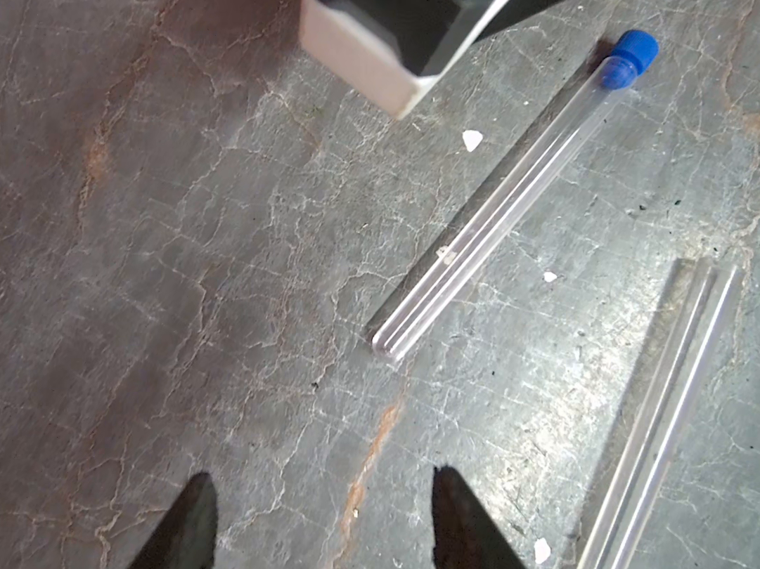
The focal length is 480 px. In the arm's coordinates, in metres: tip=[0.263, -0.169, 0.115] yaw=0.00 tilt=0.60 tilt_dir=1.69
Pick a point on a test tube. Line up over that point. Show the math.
Test tube: pixel (463, 253)
Spot straight below the gripper: (346, 387)
Error right in the image ~ 0.050 m
Error up in the image ~ 0.053 m
Image right, in the arm's axes = (cos(yaw), sin(yaw)) = (cos(0.00), sin(0.00)) = (1.000, 0.000)
Image up, in the arm's axes = (-sin(yaw), cos(yaw)) = (0.000, 1.000)
Move = error right * image right + error up * image up = 0.050 * (1.000, 0.000) + 0.053 * (0.000, 1.000) = (0.050, 0.053) m
Target = tip + move = (0.263, -0.169) + (0.050, 0.053) = (0.313, -0.116) m
Length of the move = sqrt(0.050**2 + 0.053**2) = 0.073 m
Lined up before moving (within 0.02 m)? 0.073 >= 0.02, so no
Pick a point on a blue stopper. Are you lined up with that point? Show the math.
Blue stopper: pixel (636, 48)
Spot straight below the gripper: (346, 387)
Error right in the image ~ 0.119 m
Error up in the image ~ 0.130 m
Image right, in the arm's axes = (cos(yaw), sin(yaw)) = (cos(0.00), sin(0.00)) = (1.000, 0.000)
Image up, in the arm's axes = (-sin(yaw), cos(yaw)) = (0.000, 1.000)
Move = error right * image right + error up * image up = 0.119 * (1.000, 0.000) + 0.130 * (0.000, 1.000) = (0.119, 0.130) m
Target = tip + move = (0.263, -0.169) + (0.119, 0.130) = (0.382, -0.039) m
Length of the move = sqrt(0.119**2 + 0.130**2) = 0.176 m
Lined up (within 0.02 m)? 0.176 >= 0.02, so no
